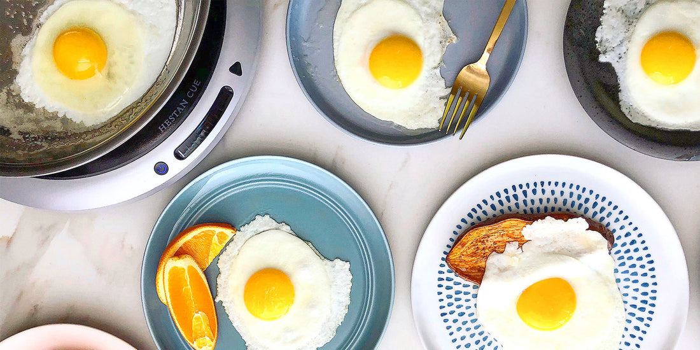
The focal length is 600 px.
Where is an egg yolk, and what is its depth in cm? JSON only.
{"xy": [546, 303], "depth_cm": 45.7}
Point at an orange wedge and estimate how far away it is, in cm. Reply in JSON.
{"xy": [195, 247], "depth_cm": 48.1}
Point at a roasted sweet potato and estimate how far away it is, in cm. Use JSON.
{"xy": [497, 240], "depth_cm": 46.9}
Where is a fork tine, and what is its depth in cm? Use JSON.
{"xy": [471, 114], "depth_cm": 46.1}
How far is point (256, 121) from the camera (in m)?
0.492
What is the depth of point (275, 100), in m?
0.492
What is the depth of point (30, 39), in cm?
45.6
